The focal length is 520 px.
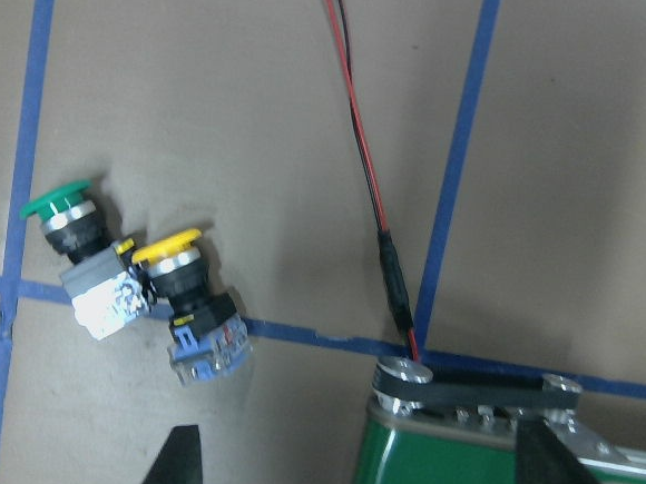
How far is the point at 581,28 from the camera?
0.303 m

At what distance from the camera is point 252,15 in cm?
28.5

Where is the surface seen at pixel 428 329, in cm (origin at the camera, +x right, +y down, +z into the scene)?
(6.4, 5.3, 31.4)

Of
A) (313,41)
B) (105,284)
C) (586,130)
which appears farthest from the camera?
(586,130)

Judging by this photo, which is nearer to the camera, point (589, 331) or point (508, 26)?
point (508, 26)

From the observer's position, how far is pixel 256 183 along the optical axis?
0.296 metres

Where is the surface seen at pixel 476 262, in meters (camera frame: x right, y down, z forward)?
(0.092, 0.012, 0.313)

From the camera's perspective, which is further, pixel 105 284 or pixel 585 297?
pixel 585 297

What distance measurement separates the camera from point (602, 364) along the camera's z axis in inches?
12.94

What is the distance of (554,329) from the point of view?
32.3 cm

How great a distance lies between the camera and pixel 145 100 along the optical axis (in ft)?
0.937

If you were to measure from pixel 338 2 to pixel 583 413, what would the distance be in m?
0.293

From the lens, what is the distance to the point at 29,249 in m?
0.290

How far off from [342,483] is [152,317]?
0.156 meters

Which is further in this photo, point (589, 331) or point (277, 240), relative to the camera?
point (589, 331)

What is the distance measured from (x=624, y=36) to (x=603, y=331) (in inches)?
7.00

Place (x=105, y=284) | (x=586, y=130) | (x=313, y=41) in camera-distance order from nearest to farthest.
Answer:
(x=105, y=284)
(x=313, y=41)
(x=586, y=130)

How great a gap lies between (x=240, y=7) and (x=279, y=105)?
0.056m

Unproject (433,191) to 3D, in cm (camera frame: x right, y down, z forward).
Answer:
(6.5, -2.9, 30.6)

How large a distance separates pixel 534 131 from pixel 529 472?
8.84 inches

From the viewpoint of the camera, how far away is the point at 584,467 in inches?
4.61

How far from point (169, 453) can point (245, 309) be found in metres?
0.179

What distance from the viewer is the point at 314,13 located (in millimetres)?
288
